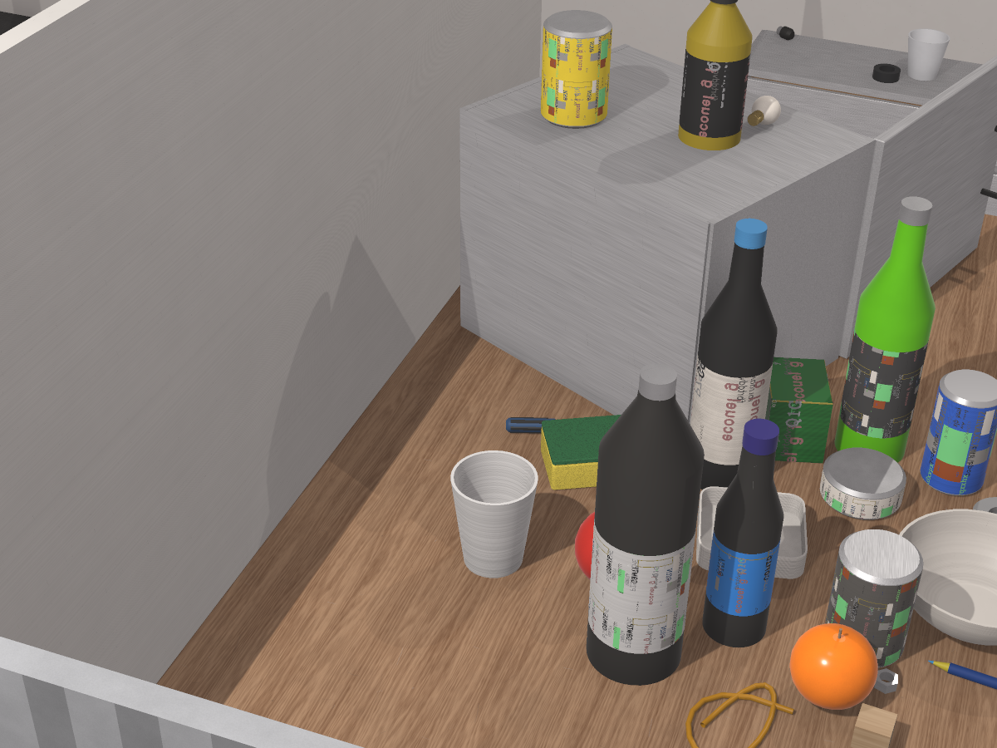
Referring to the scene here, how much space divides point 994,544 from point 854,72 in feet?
5.536

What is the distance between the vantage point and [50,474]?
119.7 cm

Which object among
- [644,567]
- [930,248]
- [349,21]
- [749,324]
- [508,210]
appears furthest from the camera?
[930,248]

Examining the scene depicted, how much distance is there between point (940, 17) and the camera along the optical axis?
11.620 ft

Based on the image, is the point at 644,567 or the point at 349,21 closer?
the point at 644,567

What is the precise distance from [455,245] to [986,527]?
2.772 feet

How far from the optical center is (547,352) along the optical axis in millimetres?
1719

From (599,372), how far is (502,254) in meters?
0.180

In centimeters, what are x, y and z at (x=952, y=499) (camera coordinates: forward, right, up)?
(156.1, 47.7, -13.1)

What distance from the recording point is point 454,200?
6.486ft

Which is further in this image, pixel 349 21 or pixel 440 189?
pixel 440 189

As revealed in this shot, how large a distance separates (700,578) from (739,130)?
48.4 cm

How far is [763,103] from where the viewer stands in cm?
162.1

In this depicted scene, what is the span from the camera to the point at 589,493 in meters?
1.561

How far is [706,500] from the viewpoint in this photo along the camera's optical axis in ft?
5.045

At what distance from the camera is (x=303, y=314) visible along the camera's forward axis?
1.597 m

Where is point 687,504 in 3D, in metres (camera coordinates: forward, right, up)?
(1.232, 0.157, -0.108)

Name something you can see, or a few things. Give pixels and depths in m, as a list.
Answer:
- block [873,728]: 1.266 m
- can [876,589]: 1.300 m
